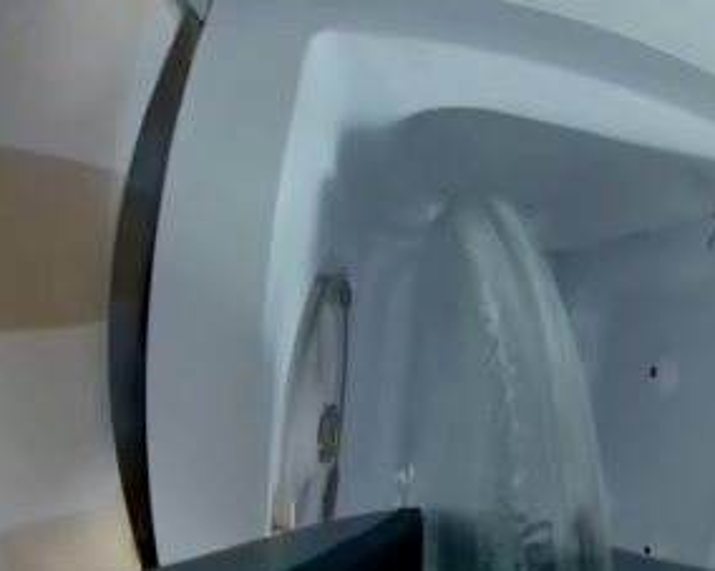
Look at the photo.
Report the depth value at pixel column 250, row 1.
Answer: Roughly 8 cm.
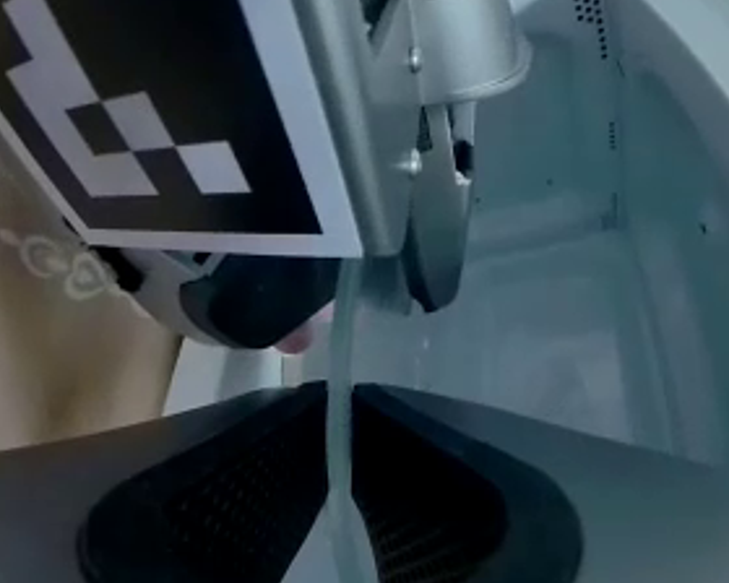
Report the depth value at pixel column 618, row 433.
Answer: Roughly 28 cm.
